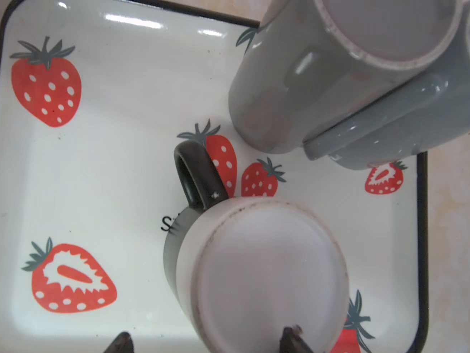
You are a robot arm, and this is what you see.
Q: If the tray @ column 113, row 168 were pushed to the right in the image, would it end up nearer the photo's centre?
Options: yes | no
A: yes
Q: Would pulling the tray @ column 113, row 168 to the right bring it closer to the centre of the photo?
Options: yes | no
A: yes
